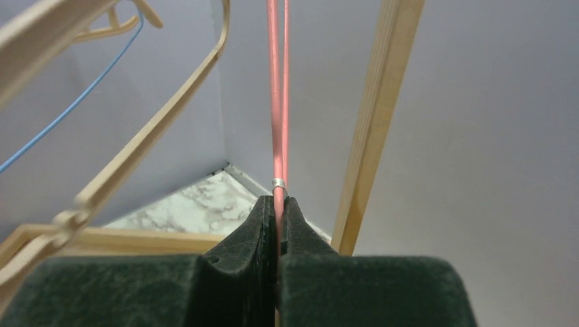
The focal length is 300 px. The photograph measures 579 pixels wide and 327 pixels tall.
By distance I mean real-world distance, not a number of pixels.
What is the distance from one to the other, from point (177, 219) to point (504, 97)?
594mm

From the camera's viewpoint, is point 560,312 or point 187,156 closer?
point 560,312

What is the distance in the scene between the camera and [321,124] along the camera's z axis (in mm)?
510

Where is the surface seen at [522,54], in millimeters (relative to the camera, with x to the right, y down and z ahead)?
(222, -107, 280)

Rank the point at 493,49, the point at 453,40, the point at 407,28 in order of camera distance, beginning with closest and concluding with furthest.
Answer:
the point at 407,28 → the point at 493,49 → the point at 453,40

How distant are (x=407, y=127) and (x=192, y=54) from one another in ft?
1.50

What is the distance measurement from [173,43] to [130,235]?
1.225 ft

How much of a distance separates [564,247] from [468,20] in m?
0.27

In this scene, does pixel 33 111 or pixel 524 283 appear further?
pixel 33 111

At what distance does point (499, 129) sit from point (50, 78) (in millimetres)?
632

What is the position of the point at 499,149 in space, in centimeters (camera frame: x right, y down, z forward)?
(23.2, -1.7, 32.7)

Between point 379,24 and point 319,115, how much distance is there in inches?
11.53

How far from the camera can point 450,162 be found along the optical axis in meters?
0.37

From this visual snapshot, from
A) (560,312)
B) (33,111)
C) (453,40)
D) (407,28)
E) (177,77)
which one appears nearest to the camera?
(407,28)

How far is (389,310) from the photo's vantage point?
3.0 centimetres

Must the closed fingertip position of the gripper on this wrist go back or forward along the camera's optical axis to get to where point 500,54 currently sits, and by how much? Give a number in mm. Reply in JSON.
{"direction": "forward", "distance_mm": 144}

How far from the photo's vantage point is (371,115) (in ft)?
0.79

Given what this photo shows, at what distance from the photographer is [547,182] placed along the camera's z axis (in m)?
0.31

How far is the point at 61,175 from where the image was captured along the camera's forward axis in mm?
538

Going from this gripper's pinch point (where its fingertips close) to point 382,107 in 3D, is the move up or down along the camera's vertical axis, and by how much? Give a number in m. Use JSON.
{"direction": "up", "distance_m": 0.064}

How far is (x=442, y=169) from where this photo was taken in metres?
0.39

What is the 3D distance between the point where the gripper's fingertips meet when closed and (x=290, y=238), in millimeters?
60

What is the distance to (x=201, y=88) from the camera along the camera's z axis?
0.67 meters

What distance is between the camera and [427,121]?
374 millimetres

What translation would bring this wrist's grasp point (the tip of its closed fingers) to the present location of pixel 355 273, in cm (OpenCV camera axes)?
(1.2, -0.7, -11.7)

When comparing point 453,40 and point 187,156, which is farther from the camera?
point 187,156

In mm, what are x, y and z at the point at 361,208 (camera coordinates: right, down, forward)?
(71, 44, 298)
